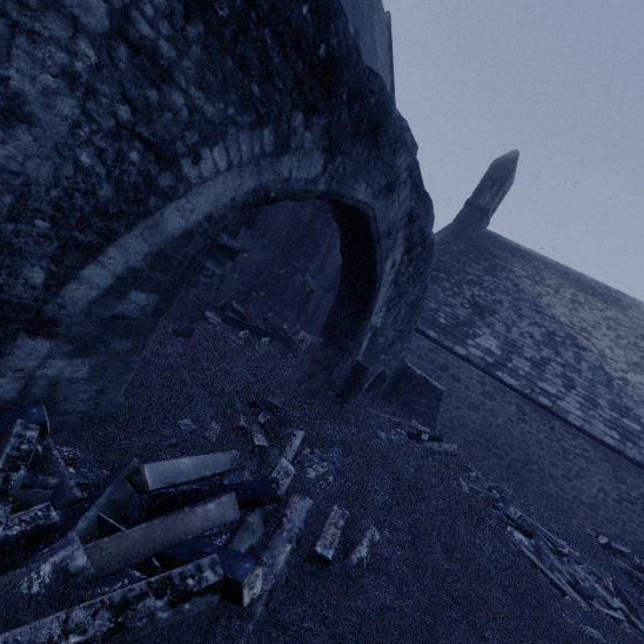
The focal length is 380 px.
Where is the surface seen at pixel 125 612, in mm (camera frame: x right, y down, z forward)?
(-1059, 1570, 1977)

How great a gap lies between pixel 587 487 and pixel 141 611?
13.7 metres

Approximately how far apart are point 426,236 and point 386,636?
624 cm

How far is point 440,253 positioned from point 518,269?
367 centimetres

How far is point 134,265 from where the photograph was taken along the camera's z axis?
3.07m

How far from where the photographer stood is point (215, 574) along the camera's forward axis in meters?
2.31

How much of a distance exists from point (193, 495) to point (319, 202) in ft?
32.1

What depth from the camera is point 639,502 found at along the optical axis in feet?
35.7

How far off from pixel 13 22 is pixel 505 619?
6.47 meters

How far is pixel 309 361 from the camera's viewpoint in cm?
768

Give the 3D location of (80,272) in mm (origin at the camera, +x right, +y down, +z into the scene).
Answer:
(-1750, -357, 2772)

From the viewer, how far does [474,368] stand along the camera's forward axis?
13.1 m

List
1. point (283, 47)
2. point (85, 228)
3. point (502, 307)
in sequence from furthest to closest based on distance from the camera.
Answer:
point (502, 307) > point (283, 47) > point (85, 228)

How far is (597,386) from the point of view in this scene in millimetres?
12812

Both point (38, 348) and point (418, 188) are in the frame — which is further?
point (418, 188)

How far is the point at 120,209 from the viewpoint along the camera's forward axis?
2.76 m

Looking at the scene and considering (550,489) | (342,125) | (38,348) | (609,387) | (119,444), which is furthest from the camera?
(609,387)

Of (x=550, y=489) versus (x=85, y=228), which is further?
(x=550, y=489)

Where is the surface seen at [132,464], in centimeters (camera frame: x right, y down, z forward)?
(-161, 122, 317)

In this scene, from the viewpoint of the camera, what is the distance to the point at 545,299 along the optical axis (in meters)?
15.9

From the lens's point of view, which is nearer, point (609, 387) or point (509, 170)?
point (609, 387)

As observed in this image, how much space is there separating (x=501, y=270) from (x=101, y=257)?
682 inches

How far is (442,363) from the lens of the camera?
13.5 meters
